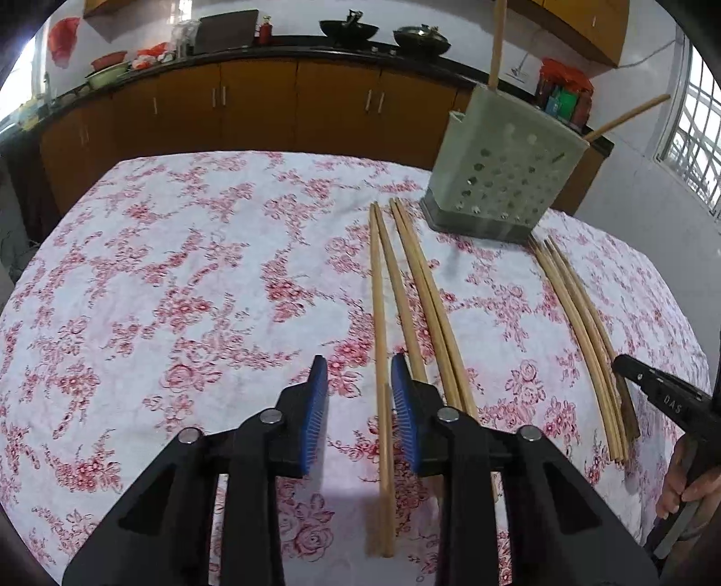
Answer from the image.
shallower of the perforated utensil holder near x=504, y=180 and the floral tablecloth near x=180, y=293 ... floral tablecloth
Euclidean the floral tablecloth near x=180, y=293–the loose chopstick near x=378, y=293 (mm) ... 138
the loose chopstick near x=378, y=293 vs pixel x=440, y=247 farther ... pixel x=440, y=247
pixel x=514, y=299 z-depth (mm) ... 213
